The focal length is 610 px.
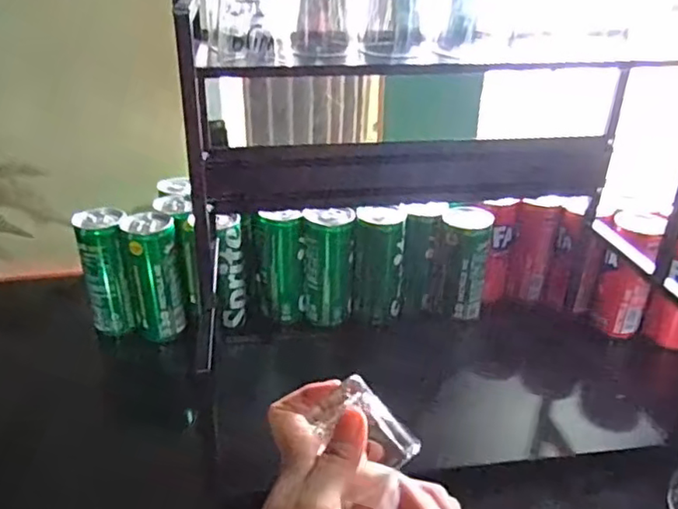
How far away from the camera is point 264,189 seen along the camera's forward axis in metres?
0.56

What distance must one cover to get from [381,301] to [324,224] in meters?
0.11

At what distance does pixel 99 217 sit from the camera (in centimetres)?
64.7

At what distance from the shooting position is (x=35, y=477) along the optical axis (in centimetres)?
73.7

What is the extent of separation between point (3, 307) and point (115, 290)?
0.18 metres

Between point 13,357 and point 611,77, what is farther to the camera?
point 13,357

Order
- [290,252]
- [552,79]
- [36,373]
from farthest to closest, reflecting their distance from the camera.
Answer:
[36,373], [290,252], [552,79]

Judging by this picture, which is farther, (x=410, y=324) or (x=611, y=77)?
(x=410, y=324)

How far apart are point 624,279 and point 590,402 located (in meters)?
0.15

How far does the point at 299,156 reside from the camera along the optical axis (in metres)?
0.55

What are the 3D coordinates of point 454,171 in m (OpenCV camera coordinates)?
(0.114, -0.082, 0.604)

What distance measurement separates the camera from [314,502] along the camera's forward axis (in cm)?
29.7

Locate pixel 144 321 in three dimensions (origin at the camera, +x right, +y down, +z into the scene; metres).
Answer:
(-0.212, 0.073, 0.666)

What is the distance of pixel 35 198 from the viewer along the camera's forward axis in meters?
0.83

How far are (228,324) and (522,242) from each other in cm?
35.3

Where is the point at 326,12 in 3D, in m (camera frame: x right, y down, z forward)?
(-0.010, -0.187, 0.474)

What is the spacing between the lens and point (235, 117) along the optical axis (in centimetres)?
80.7

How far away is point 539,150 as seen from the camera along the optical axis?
605 mm

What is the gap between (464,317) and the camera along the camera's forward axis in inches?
27.18

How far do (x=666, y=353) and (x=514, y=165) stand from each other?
0.28 meters

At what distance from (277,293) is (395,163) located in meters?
0.20

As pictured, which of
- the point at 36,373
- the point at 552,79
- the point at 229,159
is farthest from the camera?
the point at 36,373

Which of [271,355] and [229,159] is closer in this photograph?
[229,159]
